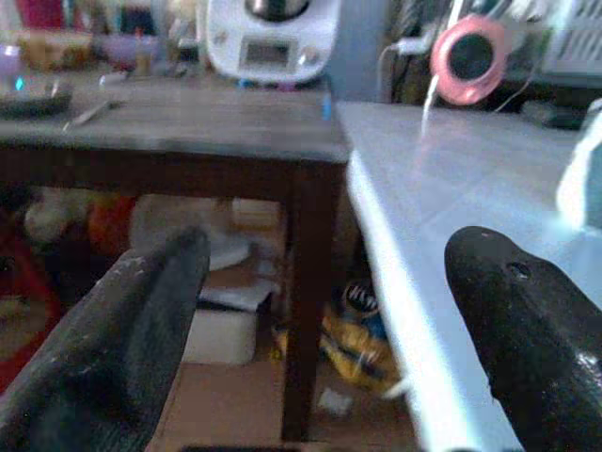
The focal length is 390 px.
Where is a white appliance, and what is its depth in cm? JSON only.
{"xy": [249, 47], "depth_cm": 82.0}
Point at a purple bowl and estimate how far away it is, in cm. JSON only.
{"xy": [122, 47], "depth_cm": 88.7}
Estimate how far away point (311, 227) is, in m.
0.56
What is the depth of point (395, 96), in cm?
93.3
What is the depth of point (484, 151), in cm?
51.7
